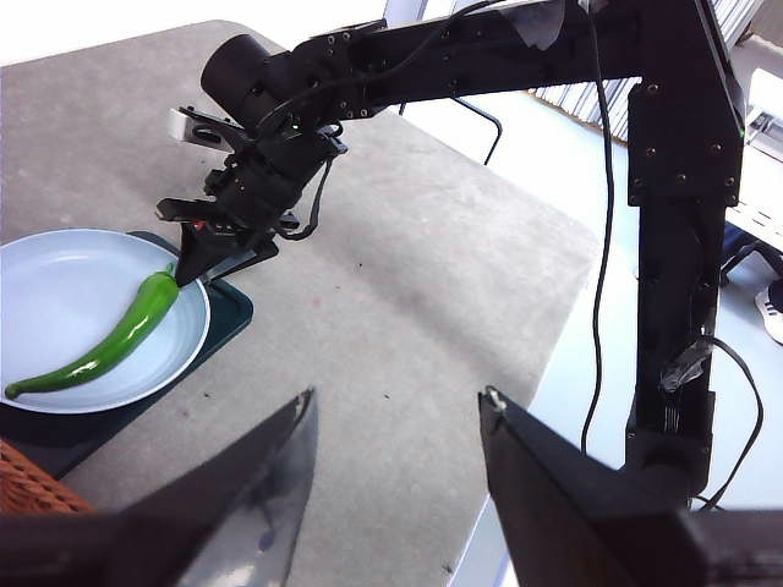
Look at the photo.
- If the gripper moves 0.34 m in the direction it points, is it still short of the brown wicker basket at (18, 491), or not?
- no
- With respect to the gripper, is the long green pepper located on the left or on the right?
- left
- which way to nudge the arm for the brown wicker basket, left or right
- left
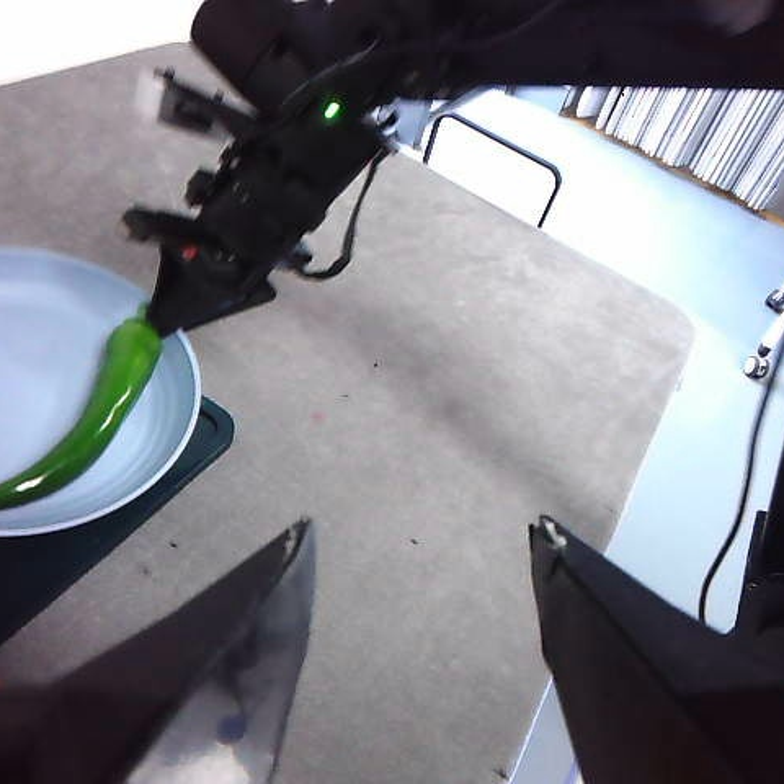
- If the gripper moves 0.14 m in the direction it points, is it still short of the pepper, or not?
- yes
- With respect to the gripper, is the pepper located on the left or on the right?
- left
